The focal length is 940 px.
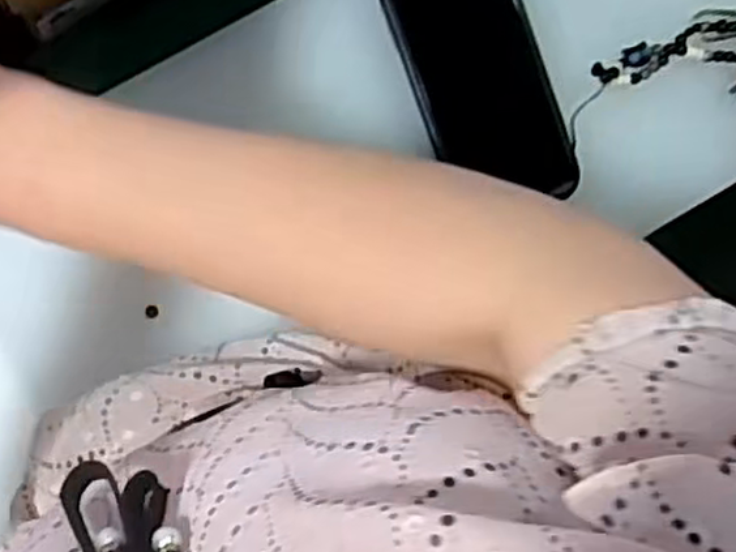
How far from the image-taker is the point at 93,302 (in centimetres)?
55.2

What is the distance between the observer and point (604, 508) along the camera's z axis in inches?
8.54

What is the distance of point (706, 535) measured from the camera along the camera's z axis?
20.6 cm

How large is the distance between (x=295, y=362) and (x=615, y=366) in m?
0.20

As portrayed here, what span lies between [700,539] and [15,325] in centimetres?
44.1

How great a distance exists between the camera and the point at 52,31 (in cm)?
57.6

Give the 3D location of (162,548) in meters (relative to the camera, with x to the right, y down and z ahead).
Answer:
(-0.062, 0.083, 0.274)

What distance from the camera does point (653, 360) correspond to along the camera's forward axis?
0.878 feet

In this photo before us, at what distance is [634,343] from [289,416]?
4.60 inches

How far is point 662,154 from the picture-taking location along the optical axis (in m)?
0.62

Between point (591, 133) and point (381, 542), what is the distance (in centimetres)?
42.6

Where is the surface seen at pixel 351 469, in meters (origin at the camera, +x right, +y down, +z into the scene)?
(-0.005, 0.055, 0.262)

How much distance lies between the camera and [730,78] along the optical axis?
24.75 inches

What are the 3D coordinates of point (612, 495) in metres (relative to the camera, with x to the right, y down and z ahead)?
(0.056, 0.051, 0.216)

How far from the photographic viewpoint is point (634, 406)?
257 millimetres

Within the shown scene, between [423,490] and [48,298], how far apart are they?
36.5cm

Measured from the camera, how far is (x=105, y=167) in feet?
1.07
